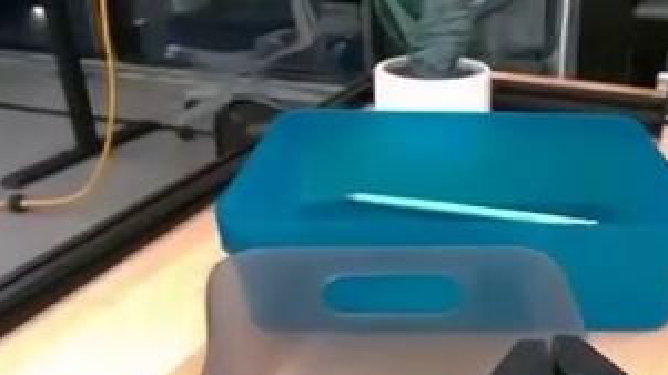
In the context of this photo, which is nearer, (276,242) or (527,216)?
(276,242)

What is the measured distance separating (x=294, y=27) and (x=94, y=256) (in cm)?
311.2

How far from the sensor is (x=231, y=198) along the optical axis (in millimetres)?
404

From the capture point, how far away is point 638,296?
0.356 metres

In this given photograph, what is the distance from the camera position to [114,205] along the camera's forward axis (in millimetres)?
2794

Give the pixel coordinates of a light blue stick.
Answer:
(476, 209)

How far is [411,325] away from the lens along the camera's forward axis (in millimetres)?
315

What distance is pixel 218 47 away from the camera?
11.987 feet

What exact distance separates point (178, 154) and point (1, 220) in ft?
2.525

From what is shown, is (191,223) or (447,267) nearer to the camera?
(447,267)

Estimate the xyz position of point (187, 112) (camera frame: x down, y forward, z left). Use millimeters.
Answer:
(-358, 3760, 684)

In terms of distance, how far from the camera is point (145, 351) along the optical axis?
39.3 centimetres

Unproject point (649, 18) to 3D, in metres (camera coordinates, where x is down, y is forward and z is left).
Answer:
(-0.233, 0.936, -0.428)

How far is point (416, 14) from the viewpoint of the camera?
57.5 centimetres

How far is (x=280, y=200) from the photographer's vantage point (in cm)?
49.5

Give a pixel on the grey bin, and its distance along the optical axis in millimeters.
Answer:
[389,294], 319 millimeters

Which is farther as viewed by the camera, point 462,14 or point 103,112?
point 103,112

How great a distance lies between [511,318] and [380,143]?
251mm

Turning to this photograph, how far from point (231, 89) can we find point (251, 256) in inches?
140.51
